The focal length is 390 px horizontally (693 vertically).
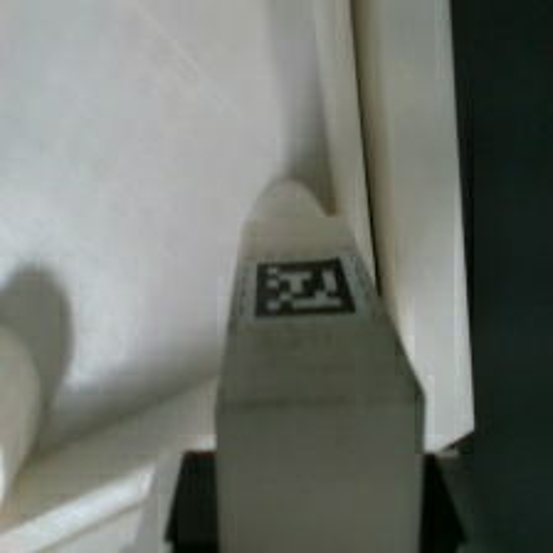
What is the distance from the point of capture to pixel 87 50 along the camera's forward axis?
0.13m

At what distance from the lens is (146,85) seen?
0.428 ft

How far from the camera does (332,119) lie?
124mm

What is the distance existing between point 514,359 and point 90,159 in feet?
0.55

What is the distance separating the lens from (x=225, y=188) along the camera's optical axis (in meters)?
0.14

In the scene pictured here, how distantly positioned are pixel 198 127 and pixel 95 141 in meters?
0.04

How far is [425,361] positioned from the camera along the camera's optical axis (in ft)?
0.41

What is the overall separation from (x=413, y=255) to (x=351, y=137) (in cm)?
2.8

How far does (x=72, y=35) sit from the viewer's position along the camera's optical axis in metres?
0.13

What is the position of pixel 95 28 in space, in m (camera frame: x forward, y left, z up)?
(0.126, 0.060, 0.044)

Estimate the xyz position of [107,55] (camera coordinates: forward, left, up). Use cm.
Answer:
(12.8, 5.7, 4.0)

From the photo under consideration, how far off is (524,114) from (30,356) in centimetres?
18.7

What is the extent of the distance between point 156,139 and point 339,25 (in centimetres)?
6.6

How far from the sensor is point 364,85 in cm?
11.1

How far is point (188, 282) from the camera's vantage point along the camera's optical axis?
0.469 feet

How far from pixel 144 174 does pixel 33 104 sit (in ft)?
0.12

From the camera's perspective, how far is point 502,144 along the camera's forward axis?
0.468 ft

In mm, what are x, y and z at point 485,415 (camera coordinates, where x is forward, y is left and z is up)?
(162, -84, -33)
